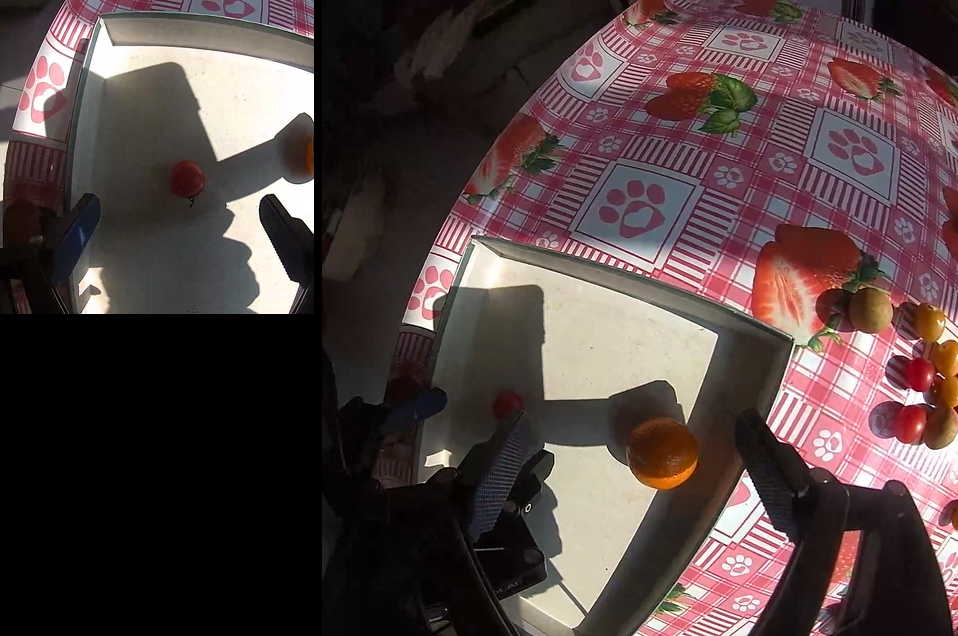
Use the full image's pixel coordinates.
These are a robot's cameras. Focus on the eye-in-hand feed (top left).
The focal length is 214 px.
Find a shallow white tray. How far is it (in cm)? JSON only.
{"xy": [232, 33], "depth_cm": 13.2}
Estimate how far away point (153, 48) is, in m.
0.153
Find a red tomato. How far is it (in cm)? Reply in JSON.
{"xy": [188, 178], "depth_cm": 12.3}
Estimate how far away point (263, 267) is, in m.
0.132
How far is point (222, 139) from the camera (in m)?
0.144
